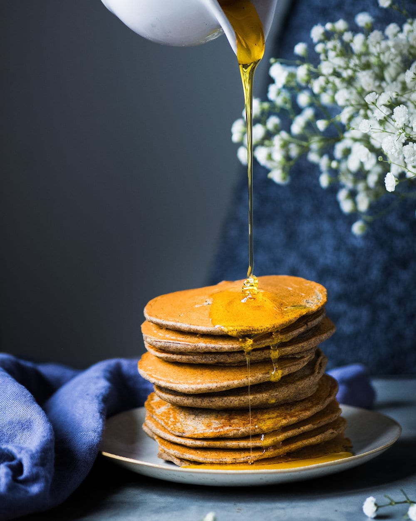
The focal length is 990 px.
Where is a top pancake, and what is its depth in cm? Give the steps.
Pixel: (235, 311)
Edge pixels: (144, 316), (325, 298)
Span in pixels = sqrt((325 - 144)^2 + (316 - 298)^2) = 182 px
Real span ≈ 12.1 cm
Distance = focal length * real span / span in pixels = 990 * 12.1 / 182 = 65.8 cm
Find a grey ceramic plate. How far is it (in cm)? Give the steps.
Pixel: (149, 464)
Edge pixels: (105, 455), (398, 437)
Span in pixels = sqrt((398 - 105)^2 + (455 - 437)^2) = 294 px
Real span ≈ 20.2 cm
Distance = focal length * real span / span in pixels = 990 * 20.2 / 294 = 68.0 cm
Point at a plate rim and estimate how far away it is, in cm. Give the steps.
Pixel: (270, 470)
Edge pixels: (101, 454), (399, 437)
Span in pixels = sqrt((399 - 101)^2 + (454 - 437)^2) = 298 px
Real span ≈ 18.9 cm
Distance = focal length * real span / span in pixels = 990 * 18.9 / 298 = 62.8 cm
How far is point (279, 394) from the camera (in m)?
0.641
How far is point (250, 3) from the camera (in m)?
0.645
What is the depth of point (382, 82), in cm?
75.3
